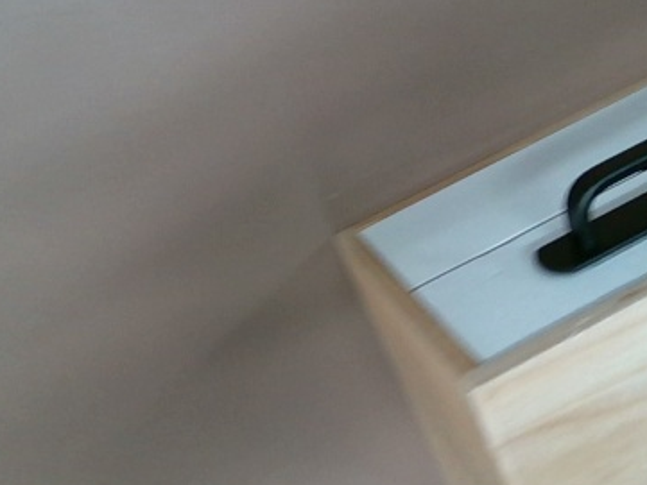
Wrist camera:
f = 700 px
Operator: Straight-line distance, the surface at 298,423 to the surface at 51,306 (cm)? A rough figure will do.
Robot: Estimated: 19 cm.
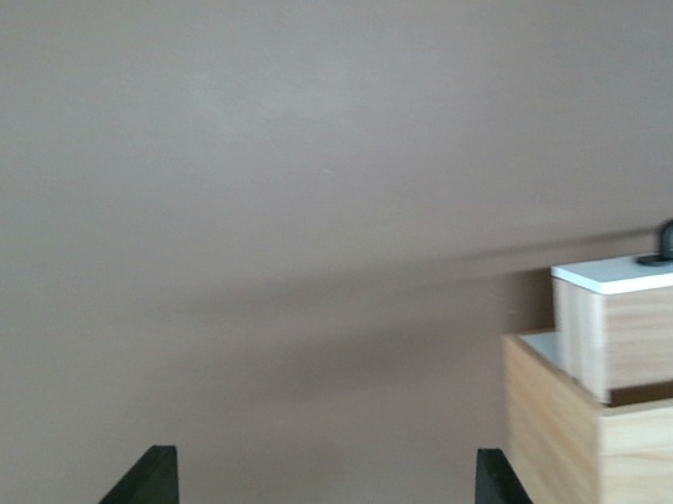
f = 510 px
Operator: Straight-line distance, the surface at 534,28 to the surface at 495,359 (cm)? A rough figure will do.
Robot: Estimated: 35 cm.
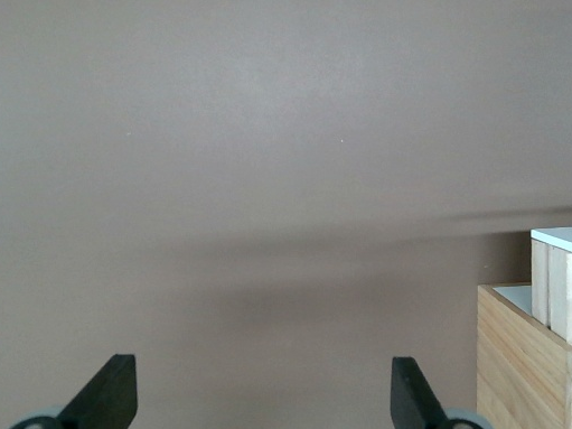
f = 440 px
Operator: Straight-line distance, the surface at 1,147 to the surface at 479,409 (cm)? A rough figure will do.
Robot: Estimated: 72 cm.
